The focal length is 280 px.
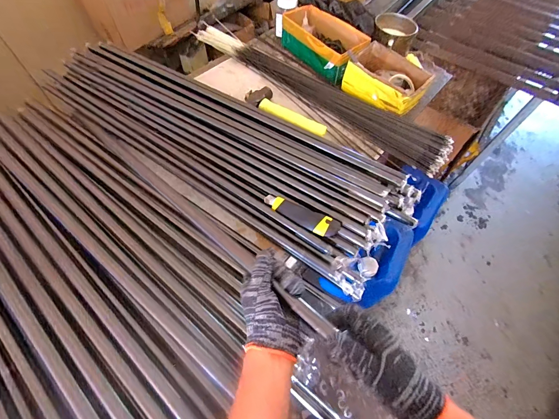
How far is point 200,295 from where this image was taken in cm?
48.4

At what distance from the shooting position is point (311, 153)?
2.041ft

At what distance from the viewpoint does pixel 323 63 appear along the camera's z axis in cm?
84.0

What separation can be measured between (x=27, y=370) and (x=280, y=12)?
1.052 m

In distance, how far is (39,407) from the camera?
0.382 m

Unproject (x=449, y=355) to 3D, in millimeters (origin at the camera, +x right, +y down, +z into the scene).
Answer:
(744, 642, 1229)

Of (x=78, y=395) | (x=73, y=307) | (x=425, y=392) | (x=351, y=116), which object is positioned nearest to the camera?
(x=425, y=392)

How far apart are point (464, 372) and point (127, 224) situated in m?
1.444

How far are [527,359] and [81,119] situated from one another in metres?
1.978

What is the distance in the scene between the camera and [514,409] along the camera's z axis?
1.168 metres

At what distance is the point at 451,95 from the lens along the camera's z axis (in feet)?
6.024

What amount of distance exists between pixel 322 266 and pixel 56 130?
2.238 ft

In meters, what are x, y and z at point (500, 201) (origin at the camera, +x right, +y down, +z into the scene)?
(1.368, -0.047, 1.734)

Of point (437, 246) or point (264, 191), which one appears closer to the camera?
point (264, 191)

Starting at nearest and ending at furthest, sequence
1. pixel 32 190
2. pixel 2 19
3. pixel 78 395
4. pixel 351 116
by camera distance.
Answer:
pixel 78 395, pixel 32 190, pixel 351 116, pixel 2 19

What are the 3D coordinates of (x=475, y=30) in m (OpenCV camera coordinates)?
(0.984, -0.898, 1.404)

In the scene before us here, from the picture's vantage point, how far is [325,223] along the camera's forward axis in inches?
21.16

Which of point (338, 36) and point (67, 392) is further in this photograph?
point (338, 36)

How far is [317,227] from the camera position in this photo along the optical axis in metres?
0.542

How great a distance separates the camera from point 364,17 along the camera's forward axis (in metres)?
0.860

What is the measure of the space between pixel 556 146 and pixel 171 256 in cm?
243.2

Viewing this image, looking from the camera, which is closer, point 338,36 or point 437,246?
point 338,36

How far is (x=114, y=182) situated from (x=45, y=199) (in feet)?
0.396
